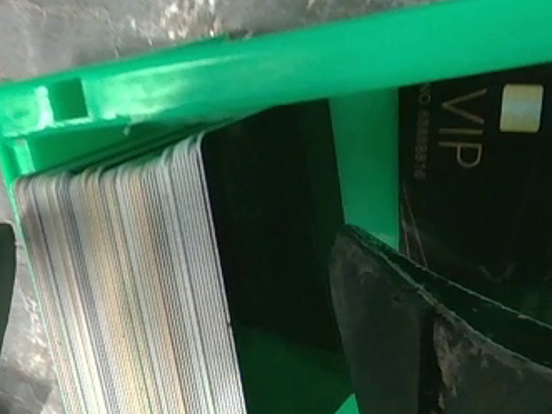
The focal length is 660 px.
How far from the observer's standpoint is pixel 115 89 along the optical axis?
106mm

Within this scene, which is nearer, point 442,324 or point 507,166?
point 442,324

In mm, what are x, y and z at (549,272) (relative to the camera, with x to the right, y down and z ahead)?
(66, 16, 173)

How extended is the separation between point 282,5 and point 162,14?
35 mm

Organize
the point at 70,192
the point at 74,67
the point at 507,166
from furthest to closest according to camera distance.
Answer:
the point at 74,67 → the point at 507,166 → the point at 70,192

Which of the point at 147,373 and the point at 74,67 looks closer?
the point at 147,373

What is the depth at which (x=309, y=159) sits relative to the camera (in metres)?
0.170

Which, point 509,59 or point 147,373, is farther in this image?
point 147,373

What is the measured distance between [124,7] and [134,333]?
0.093 m

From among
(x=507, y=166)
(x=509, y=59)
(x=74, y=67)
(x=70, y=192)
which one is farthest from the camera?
(x=74, y=67)

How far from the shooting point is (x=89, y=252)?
0.146 metres

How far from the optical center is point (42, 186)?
0.472 feet

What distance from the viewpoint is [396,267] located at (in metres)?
0.117

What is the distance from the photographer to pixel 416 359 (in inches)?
4.00

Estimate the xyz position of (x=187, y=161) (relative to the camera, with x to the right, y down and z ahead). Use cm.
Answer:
(-1.8, -0.9, 13.3)

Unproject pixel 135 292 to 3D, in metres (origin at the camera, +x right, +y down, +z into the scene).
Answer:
(-0.032, 0.019, 0.146)

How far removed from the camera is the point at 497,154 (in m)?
0.167

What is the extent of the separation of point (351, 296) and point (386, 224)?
1.99 inches

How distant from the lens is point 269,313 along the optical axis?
155mm

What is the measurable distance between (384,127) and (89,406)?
0.103m

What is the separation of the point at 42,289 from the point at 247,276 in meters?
0.051

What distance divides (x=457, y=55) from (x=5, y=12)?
15.0 centimetres

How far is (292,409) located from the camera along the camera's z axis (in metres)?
0.166
